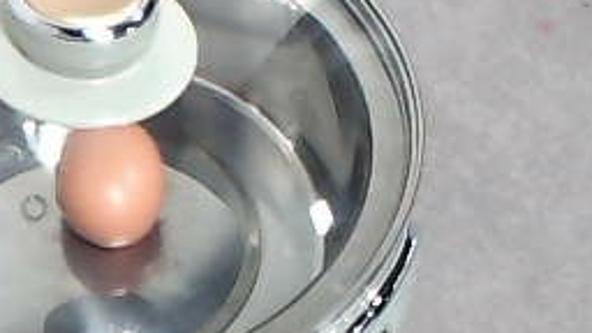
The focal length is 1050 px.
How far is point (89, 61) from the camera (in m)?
0.329
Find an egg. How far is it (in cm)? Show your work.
Pixel: (109, 183)
Opposite edges: (56, 187), (165, 187)
Apparent size = 165 − 56 = 109 px
Physical size ≈ 4.5 cm
Distance from the camera = focal length × physical size ÷ apparent size = 1050 × 4.5 ÷ 109 = 43.3 cm
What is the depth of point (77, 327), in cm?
43.6
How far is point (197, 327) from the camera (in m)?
0.441
